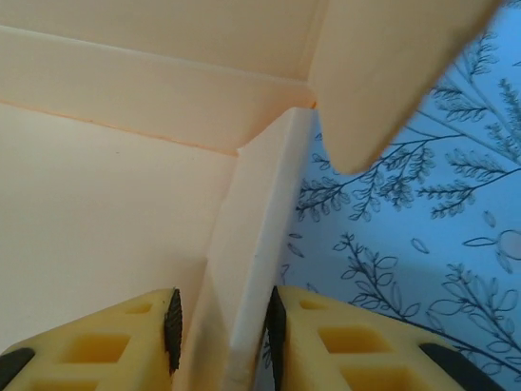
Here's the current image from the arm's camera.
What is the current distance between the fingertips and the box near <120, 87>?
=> 2.6 in.
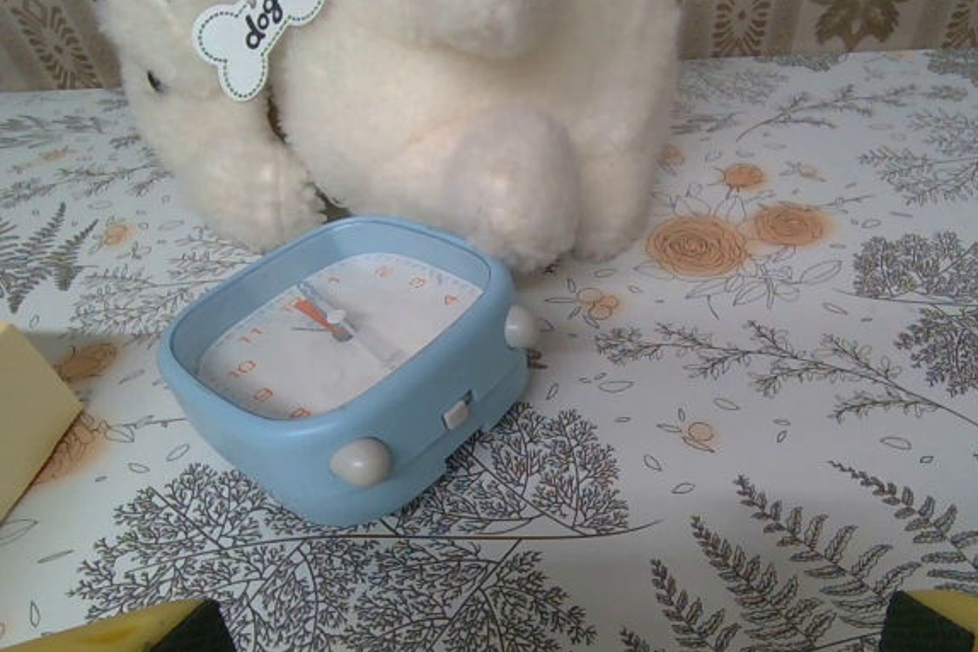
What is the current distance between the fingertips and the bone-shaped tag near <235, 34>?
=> 8.8 in.
